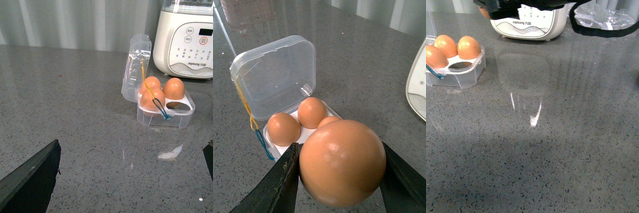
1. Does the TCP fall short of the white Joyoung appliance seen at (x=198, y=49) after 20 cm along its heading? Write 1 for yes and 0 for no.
1
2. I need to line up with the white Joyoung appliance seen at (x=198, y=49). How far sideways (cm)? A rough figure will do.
19 cm to the right.
